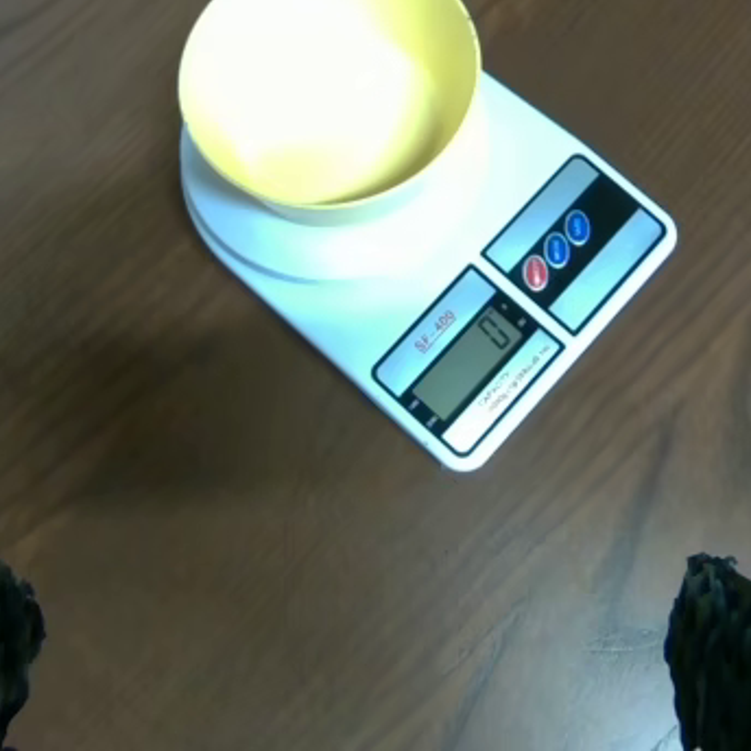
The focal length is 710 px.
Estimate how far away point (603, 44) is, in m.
0.364
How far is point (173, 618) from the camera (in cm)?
31.1
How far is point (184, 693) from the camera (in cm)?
30.3
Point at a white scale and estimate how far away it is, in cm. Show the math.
Location: (453, 293)
Edges: (303, 333), (514, 97)
Size in pixels = √((514 − 303)² + (333 − 97)²) = 317 px
True size ≈ 15.0 cm
Distance = focal length × true size / size in pixels = 710 × 15.0 / 317 = 33.6 cm
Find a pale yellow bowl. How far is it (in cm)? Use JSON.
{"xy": [332, 51], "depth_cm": 31.9}
